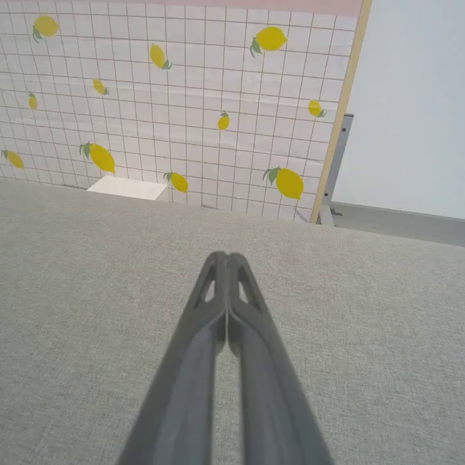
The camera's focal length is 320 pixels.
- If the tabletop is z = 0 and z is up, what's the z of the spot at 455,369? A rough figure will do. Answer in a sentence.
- Relative to the tabletop, the height of the spot at 455,369 is 0 centimeters.
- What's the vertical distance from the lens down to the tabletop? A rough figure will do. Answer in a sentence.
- The lens's height over the tabletop is 22 centimeters.
